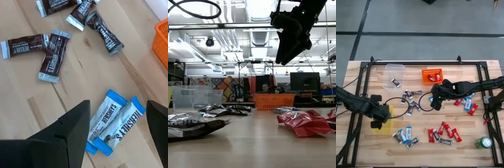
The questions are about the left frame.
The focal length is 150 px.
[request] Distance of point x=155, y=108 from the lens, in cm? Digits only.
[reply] 8.6
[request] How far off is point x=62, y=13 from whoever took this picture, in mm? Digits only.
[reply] 281
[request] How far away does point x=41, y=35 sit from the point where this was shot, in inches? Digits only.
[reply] 10.3
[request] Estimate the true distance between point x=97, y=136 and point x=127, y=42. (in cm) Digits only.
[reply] 16.8
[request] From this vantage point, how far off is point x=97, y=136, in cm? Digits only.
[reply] 22.0
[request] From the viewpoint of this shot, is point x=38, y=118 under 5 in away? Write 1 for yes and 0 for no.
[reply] 0
